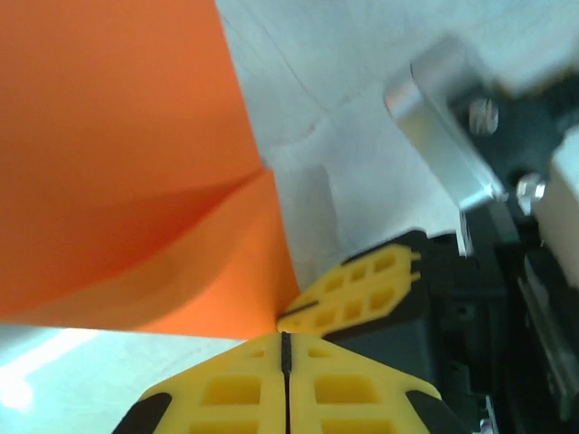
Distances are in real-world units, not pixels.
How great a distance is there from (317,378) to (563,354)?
0.210ft

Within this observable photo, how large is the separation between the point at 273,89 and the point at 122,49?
0.053 metres

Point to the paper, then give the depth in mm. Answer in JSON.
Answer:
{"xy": [123, 124], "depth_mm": 101}

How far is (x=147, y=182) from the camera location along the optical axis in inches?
4.26

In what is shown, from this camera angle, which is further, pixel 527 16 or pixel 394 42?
pixel 527 16

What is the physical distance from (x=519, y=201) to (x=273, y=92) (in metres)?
0.087

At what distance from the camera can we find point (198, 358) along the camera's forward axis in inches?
5.25

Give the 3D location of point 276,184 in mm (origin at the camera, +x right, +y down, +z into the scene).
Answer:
(-5, -13, 142)

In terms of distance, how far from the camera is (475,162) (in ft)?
0.276

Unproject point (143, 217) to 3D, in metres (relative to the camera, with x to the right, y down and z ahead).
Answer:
(-0.045, 0.000, 0.109)

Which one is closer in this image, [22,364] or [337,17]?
[22,364]

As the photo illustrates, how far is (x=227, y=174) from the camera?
0.126 meters

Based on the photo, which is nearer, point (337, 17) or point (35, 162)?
point (35, 162)

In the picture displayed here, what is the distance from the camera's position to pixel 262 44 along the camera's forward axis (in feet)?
0.411

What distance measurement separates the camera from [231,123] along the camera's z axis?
0.123 meters

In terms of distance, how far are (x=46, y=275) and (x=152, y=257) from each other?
29 millimetres

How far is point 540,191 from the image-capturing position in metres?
0.083

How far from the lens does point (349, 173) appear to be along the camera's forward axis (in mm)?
169
